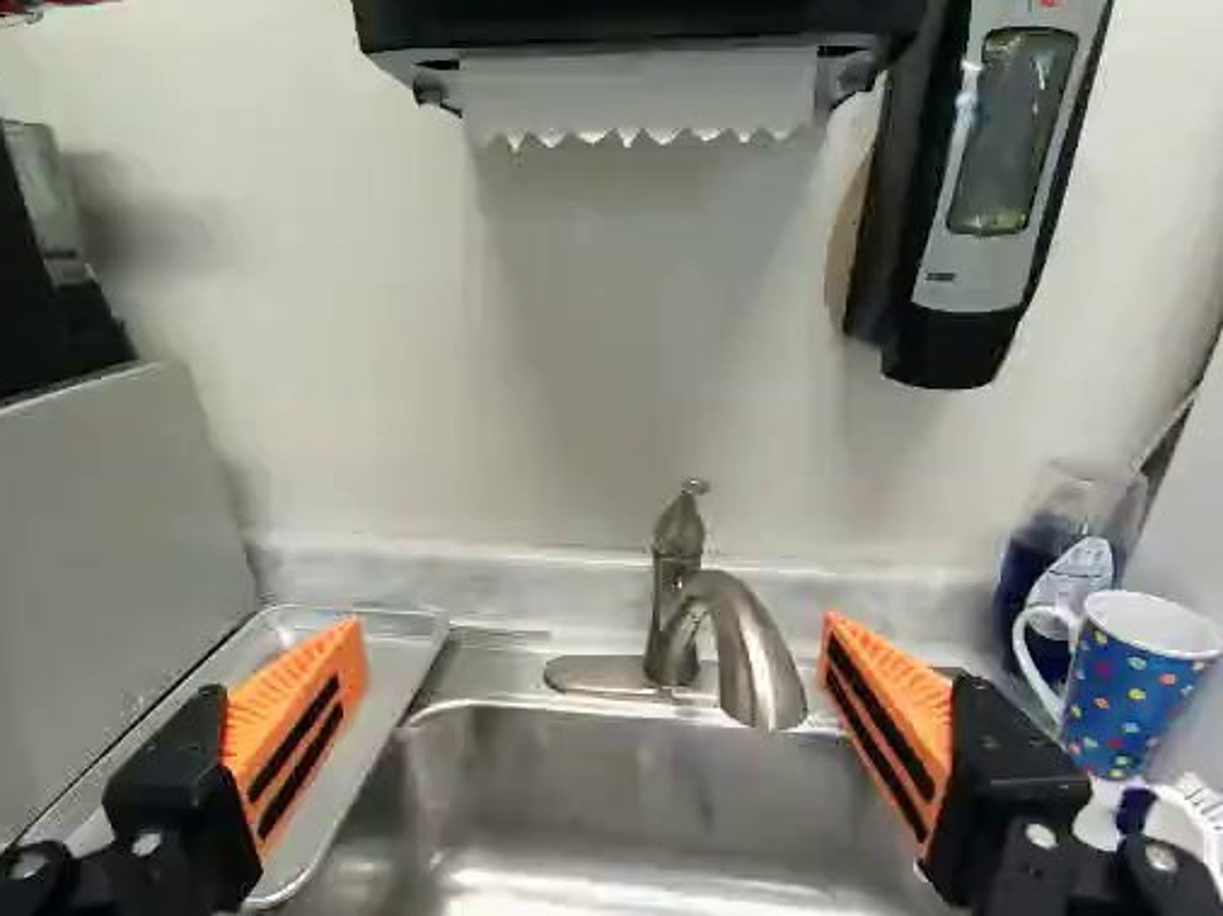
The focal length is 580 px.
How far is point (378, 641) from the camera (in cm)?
66.4
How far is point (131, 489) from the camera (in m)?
0.505
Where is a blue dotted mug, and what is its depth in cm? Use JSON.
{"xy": [1137, 685], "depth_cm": 43.7}
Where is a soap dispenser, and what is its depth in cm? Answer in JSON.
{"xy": [992, 153], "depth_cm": 38.8}
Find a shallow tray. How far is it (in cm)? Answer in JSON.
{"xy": [385, 714], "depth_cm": 56.2}
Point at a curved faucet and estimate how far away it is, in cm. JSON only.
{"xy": [750, 661], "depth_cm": 34.4}
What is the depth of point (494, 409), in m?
0.610
